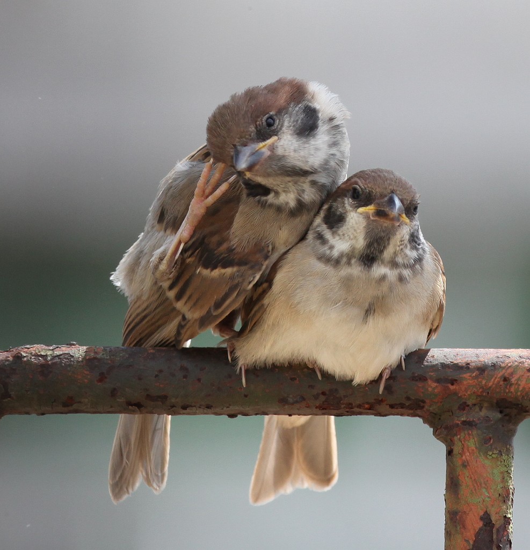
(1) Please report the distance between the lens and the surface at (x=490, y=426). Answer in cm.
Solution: 24.1
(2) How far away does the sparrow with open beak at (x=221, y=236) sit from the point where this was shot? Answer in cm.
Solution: 26.2
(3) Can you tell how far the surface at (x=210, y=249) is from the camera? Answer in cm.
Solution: 26.2
